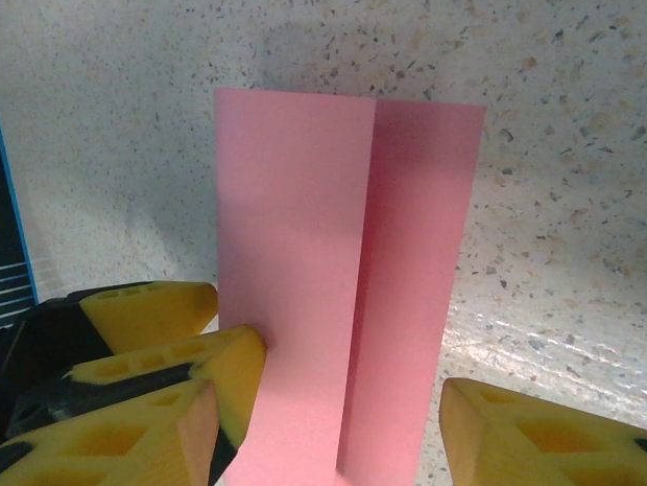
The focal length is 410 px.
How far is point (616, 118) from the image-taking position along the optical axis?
103mm

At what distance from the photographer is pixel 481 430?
0.232ft

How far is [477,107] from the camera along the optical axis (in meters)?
0.124

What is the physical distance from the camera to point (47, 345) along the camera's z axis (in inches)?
7.04

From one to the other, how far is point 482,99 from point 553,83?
0.063 ft

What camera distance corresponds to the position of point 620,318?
0.363 ft

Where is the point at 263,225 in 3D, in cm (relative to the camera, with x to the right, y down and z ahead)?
(-2.2, -0.6, 15.0)

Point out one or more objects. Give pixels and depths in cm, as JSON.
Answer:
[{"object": "paper", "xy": [300, 255], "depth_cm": 14.2}]

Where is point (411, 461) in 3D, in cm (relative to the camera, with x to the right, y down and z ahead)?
(3.7, 9.2, 17.0)

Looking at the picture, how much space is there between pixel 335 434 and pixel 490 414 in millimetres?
96

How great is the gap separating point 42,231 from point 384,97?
48.9 cm

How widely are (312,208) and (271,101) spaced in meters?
0.038

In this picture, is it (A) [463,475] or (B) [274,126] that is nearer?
(A) [463,475]

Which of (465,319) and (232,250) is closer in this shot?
(465,319)

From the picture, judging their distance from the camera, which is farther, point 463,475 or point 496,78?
point 496,78

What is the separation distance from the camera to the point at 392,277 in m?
0.154

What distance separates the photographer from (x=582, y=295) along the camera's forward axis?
0.116 metres

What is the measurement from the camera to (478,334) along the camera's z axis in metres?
0.140
